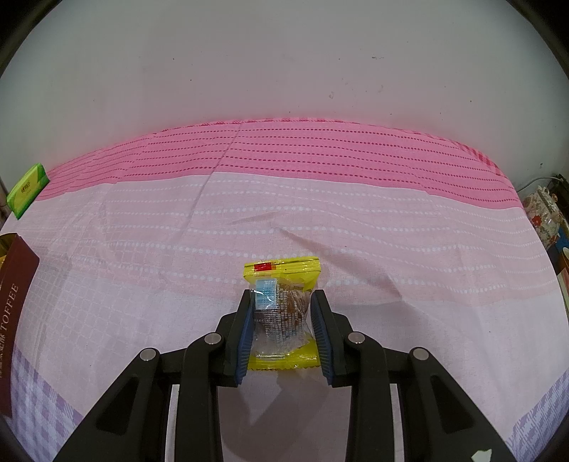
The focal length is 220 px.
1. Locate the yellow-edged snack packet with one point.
(282,284)
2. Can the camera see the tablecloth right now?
yes
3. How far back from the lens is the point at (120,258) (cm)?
14.7
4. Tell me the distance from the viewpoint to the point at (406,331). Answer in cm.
11.0
